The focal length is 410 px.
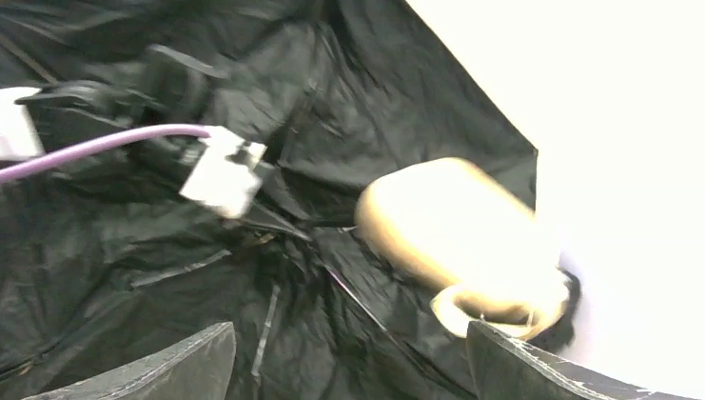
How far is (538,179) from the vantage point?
726mm

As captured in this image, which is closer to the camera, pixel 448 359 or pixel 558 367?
pixel 558 367

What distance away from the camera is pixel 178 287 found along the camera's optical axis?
21.55 inches

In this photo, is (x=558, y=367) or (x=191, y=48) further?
(x=191, y=48)

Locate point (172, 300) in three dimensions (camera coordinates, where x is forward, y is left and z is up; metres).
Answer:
(0.542, 0.238, -0.133)

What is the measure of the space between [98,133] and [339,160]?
1.040 feet

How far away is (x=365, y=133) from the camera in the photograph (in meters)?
0.63

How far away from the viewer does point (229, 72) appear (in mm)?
603

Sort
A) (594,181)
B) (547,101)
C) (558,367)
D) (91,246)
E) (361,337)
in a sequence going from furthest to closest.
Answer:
(547,101) → (594,181) → (361,337) → (91,246) → (558,367)

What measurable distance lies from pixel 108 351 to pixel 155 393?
52.2 cm

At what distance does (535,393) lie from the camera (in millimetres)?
90

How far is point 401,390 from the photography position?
0.59 metres

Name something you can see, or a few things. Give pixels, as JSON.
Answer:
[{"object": "handle", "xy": [447, 313]}]

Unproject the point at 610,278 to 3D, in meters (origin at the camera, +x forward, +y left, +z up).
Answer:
(0.640, -0.408, -0.124)

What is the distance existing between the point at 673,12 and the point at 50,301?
87.5 cm

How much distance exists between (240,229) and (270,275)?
79 mm

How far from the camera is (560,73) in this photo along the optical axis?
2.214 ft

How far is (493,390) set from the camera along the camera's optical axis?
0.379 feet
